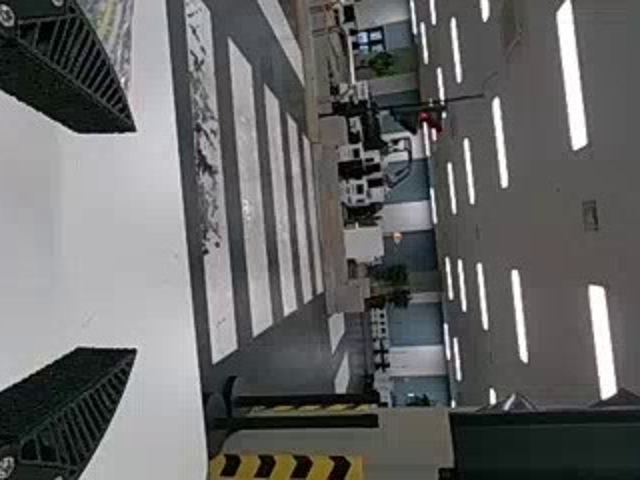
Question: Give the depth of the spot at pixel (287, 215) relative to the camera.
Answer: 453 centimeters.

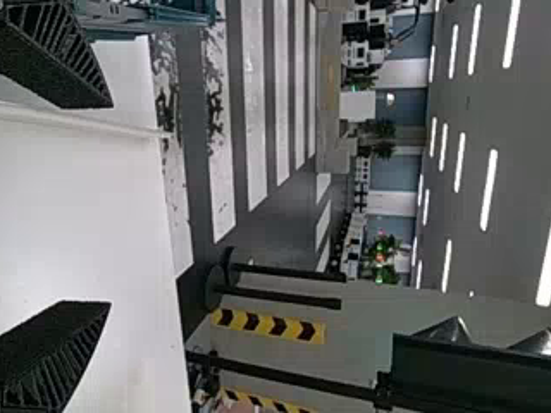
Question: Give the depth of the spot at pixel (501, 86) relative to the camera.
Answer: 561 centimeters.

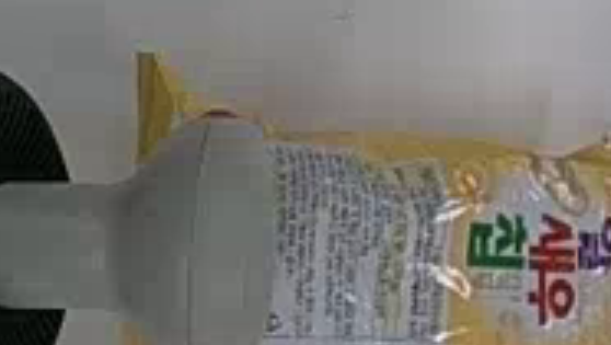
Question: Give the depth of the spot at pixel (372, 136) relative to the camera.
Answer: 30 centimeters.

